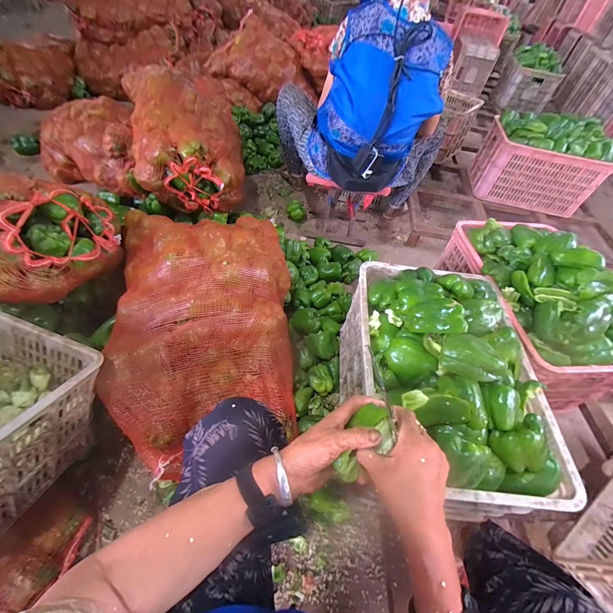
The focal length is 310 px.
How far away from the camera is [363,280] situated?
71.4cm

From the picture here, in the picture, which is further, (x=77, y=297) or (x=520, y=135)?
(x=520, y=135)

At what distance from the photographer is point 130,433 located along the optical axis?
69.7 centimetres

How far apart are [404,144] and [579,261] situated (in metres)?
0.68

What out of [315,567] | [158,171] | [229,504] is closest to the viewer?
[229,504]

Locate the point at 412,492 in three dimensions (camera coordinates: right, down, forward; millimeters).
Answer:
(110, 194, 320)

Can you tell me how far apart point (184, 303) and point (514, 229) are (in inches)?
35.46

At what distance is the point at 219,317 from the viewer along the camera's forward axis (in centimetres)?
72.9

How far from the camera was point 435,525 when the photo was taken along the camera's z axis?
1.029 feet

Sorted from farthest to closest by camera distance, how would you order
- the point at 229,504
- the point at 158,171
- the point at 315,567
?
the point at 158,171
the point at 315,567
the point at 229,504

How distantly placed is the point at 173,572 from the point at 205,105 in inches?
53.12

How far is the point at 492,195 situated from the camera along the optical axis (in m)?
1.48

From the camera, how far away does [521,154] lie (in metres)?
1.32

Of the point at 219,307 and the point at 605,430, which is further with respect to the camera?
the point at 605,430

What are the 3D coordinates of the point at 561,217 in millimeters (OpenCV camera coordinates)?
(1191, -416, 1432)

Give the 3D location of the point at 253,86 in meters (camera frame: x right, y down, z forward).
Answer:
(-0.302, -1.267, 1.765)

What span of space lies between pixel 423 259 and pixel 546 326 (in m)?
0.77

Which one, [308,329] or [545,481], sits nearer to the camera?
[545,481]

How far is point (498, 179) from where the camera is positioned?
1.42 metres

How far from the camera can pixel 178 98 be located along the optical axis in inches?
45.50

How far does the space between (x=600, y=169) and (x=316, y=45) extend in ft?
4.98

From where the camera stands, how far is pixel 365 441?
0.35 metres

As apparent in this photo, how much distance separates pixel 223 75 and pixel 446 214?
4.845ft
